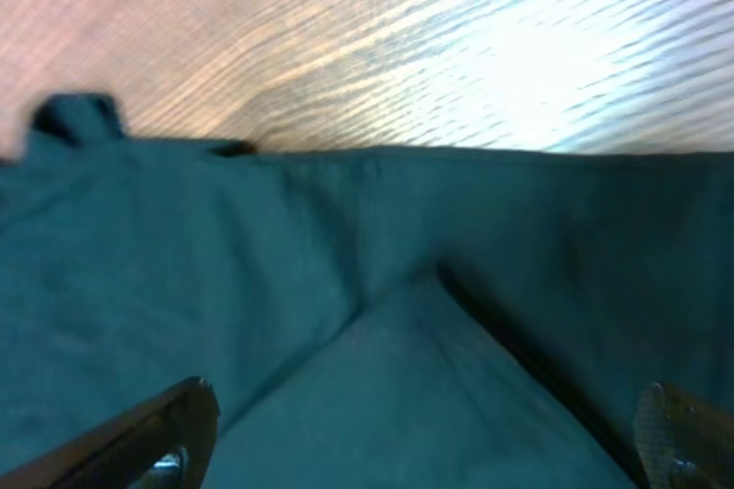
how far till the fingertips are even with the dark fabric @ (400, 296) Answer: 10.7 cm.
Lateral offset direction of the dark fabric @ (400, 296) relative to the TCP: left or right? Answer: Left.
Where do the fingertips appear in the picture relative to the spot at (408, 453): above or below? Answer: Above.
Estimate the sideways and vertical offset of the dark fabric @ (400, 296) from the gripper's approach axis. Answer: Left by 1.2 cm / down by 4.0 cm.
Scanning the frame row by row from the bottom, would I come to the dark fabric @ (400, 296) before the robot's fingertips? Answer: No.
